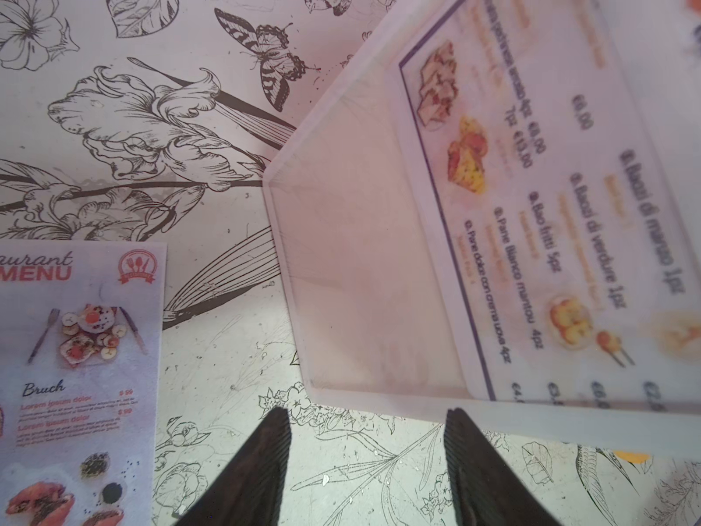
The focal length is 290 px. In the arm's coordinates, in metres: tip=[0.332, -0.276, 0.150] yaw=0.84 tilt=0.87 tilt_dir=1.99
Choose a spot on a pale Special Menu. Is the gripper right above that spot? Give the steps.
Pale Special Menu: pixel (581, 309)
Spot straight below the gripper: (287, 386)
Error right in the picture ≈ 0.048 m
Error up in the picture ≈ 0.031 m
Picture right, in the arm's axes = (cos(yaw), sin(yaw)) = (cos(0.84), sin(0.84)) = (0.667, 0.745)
Picture up, in the arm's axes = (-sin(yaw), cos(yaw)) = (-0.745, 0.667)
Move = error right * picture right + error up * picture up = 0.048 * (0.667, 0.745) + 0.031 * (-0.745, 0.667) = (0.009, 0.056) m
Target = tip + move = (0.332, -0.276) + (0.009, 0.056) = (0.341, -0.220) m
Distance to move = sqrt(0.009^2 + 0.056^2) = 0.057 m
Lined up (within 0.02 m)? 0.057 >= 0.02, so no
